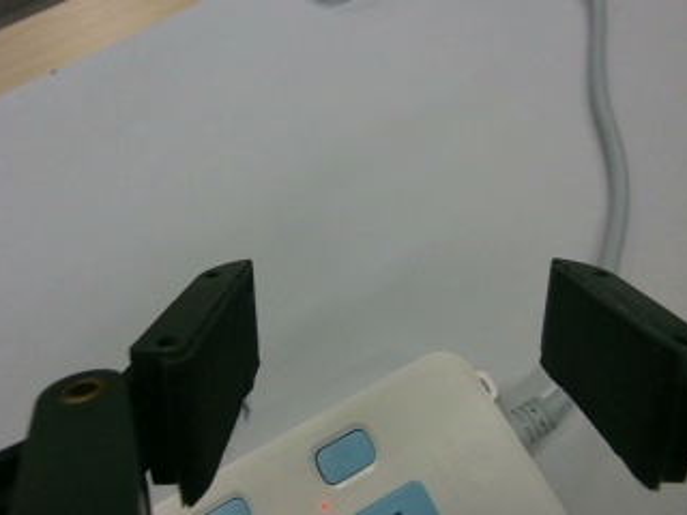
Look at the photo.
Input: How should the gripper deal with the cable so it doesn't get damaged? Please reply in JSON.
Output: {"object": "grey cable", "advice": ["avoid pulling or lifting by the cable", "avoid pinching or sharply bending it", "leave enough slack when moving what it is attached to"]}
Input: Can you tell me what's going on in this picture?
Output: Two dark gripper fingers are held open above a white surface, where a pale device with blue buttons and a grey cable is partly in view.
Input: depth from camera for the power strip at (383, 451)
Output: The camera is 146 mm from the power strip at (383, 451).
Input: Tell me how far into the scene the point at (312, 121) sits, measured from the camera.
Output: 249 mm, roughly.
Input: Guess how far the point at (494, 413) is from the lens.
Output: It's roughly 149 mm from the lens.
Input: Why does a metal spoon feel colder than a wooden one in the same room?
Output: Metal conducts heat away from your hand faster than wood does, so it feels colder even at the same temperature.
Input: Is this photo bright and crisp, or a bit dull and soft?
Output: It's a bit dull and soft, with muted lighting and some graininess.
